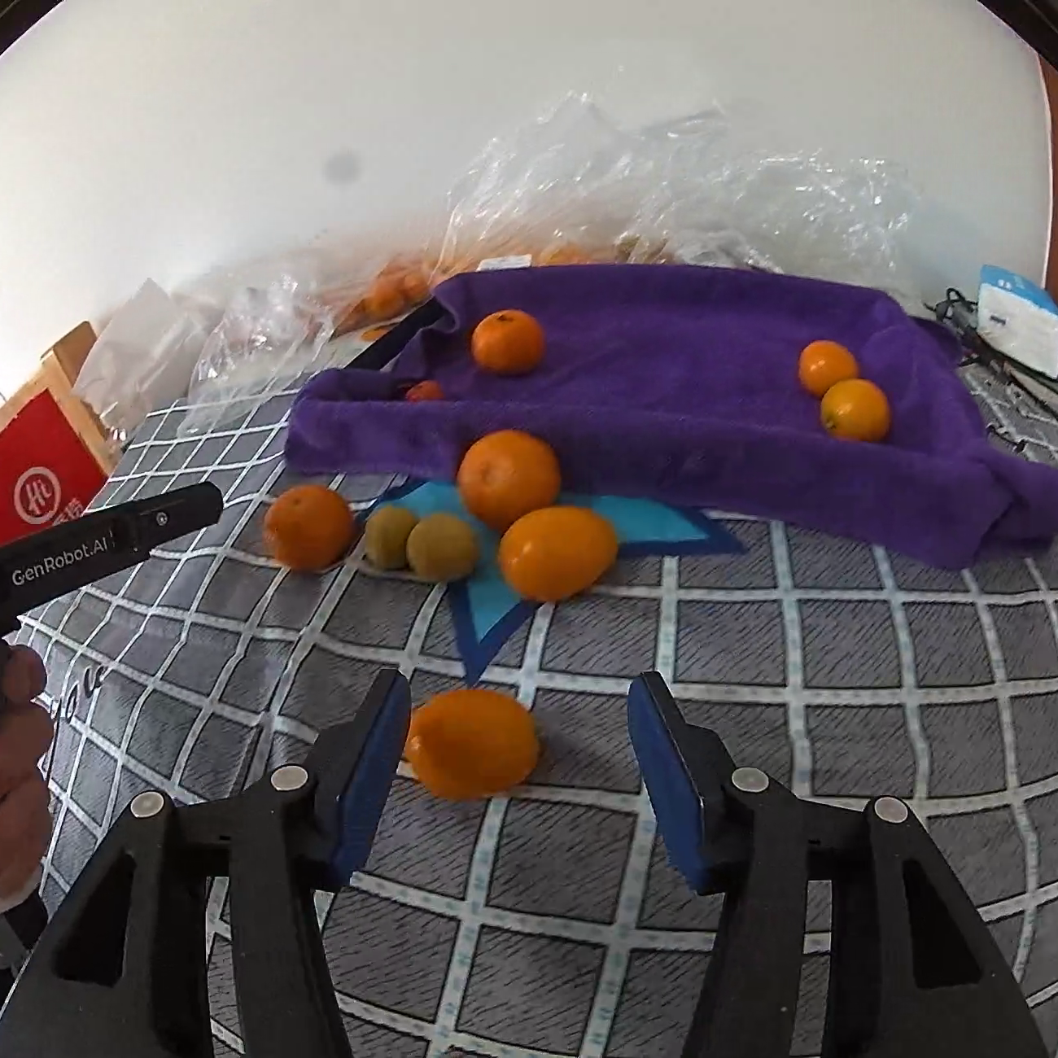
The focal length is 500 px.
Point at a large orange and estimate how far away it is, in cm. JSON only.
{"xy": [507, 475], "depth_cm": 18.5}
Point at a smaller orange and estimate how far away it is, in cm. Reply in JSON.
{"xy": [855, 405], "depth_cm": 17.7}
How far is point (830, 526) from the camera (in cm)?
16.7
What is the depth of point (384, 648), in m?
0.17
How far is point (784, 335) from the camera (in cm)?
27.2
